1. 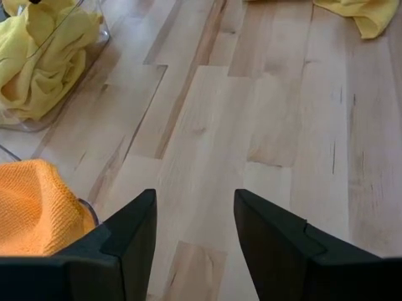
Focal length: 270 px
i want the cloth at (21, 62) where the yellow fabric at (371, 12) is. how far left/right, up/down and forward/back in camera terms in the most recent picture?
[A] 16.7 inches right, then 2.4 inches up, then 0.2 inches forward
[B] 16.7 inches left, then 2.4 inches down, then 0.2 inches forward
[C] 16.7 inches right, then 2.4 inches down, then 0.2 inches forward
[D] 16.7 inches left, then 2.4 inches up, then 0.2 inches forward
A
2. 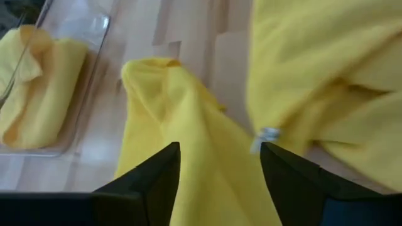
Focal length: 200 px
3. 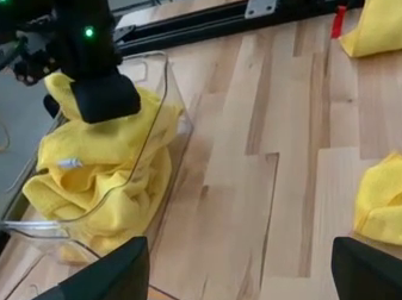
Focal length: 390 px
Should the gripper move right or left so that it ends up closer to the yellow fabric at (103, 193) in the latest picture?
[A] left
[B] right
A
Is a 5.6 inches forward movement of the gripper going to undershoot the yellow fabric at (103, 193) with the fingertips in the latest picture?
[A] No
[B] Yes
B
